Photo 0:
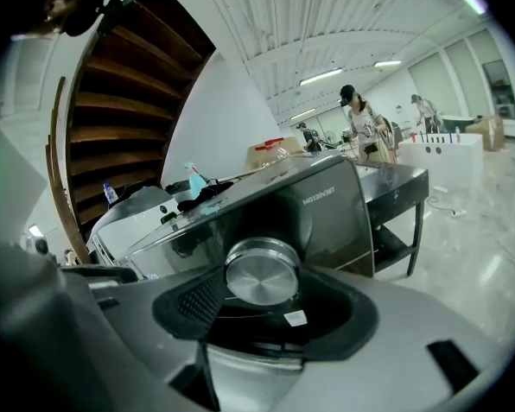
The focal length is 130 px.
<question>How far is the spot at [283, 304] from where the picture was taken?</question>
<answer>124 mm.</answer>
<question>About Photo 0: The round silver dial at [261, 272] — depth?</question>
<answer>94 mm.</answer>
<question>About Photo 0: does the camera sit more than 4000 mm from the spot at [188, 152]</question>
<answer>No.</answer>
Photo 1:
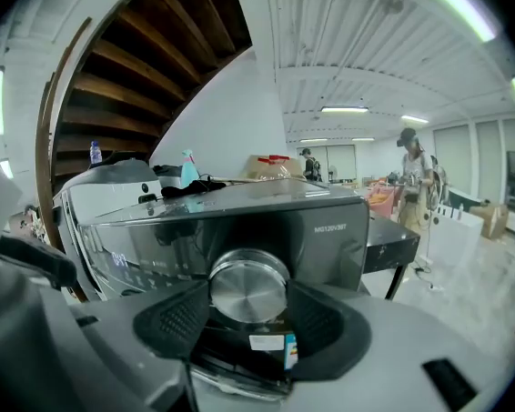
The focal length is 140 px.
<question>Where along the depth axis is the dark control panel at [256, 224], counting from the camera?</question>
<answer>101 mm.</answer>
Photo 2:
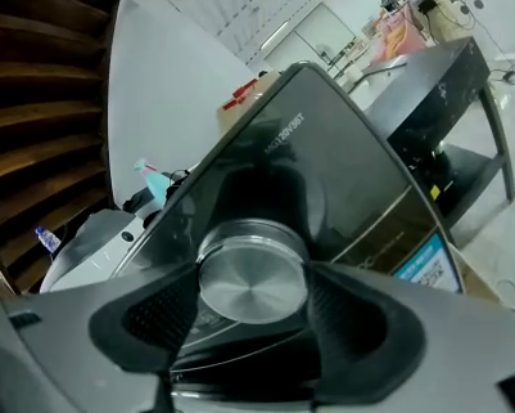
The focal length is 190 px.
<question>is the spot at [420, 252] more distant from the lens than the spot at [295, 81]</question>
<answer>Yes.</answer>
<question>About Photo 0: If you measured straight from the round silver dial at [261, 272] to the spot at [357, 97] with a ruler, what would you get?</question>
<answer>1617 mm.</answer>
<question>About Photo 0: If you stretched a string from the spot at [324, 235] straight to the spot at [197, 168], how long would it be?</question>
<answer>1772 mm.</answer>
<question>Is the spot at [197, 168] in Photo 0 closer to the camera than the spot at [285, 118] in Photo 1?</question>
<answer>Yes.</answer>
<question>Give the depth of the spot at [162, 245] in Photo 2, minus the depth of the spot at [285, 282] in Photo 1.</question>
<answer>24 mm.</answer>
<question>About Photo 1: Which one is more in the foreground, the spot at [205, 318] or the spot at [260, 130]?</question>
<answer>The spot at [205, 318].</answer>
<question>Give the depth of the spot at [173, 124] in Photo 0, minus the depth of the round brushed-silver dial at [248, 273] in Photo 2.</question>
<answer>1247 mm.</answer>
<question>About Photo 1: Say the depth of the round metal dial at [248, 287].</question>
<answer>89 mm.</answer>
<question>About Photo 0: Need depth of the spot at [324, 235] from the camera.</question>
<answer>100 mm.</answer>
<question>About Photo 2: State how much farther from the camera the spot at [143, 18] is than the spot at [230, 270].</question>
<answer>910 mm.</answer>
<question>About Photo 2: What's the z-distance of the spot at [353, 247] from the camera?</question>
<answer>113 mm.</answer>
